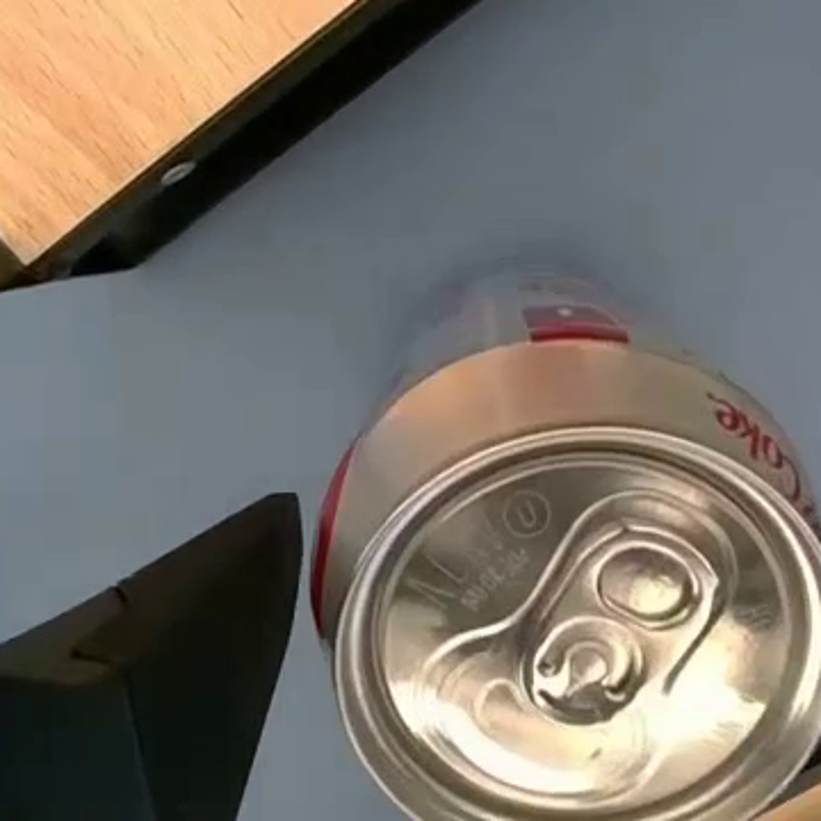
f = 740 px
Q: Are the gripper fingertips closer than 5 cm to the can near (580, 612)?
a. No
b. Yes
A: b.
